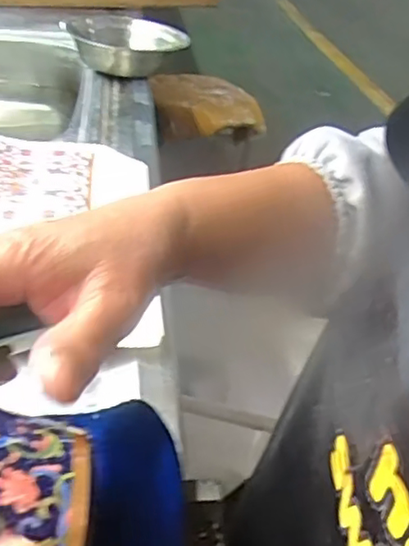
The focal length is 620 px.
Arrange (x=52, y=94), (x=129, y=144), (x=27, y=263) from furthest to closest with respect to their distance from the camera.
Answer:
(x=52, y=94), (x=129, y=144), (x=27, y=263)

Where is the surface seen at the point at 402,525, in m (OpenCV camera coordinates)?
(0.052, 0.066, 0.169)

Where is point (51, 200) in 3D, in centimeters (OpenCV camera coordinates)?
(-12.7, -6.0, 50.1)

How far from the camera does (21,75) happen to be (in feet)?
3.180

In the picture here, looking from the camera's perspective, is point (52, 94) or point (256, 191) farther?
point (52, 94)

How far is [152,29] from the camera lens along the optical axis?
2.748 ft

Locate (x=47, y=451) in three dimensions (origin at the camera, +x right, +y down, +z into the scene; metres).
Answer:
(-0.046, 0.051, 0.179)

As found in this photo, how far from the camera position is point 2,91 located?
3.221 ft

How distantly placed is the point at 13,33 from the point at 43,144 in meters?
0.479

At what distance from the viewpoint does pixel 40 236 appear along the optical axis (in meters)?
0.232

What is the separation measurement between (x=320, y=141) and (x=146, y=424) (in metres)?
0.186

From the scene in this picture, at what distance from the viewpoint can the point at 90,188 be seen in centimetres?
52.5

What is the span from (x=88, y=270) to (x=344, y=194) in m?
0.159

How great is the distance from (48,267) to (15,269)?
0.040 ft

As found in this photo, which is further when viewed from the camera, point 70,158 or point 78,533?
point 70,158

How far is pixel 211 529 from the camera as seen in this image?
0.267 meters

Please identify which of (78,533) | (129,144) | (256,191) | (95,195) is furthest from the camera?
(129,144)

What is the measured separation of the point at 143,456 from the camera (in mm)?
243

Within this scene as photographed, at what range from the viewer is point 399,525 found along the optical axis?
0.170 metres

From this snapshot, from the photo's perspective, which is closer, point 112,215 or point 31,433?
point 31,433

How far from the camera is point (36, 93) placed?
98.1 cm

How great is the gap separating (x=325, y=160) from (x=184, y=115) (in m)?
1.135
